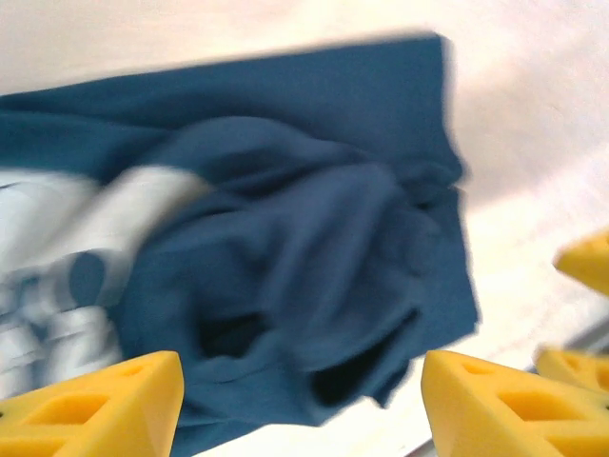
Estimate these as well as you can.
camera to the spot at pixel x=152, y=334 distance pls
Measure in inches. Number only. 7.0
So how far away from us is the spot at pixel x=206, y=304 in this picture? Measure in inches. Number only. 7.4
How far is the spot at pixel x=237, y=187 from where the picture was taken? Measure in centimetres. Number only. 20.0
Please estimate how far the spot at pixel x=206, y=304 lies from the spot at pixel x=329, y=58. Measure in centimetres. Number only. 16.3
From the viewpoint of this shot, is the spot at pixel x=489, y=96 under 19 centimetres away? No
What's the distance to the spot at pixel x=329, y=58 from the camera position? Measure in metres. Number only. 0.230
